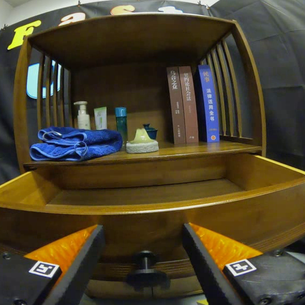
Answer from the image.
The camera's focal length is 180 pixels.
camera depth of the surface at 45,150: 13.1 in
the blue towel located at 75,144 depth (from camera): 12.8 in
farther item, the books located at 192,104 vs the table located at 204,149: The books
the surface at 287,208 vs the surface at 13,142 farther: The surface at 13,142
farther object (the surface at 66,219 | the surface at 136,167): The surface at 136,167
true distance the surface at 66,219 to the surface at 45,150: 10.3 in
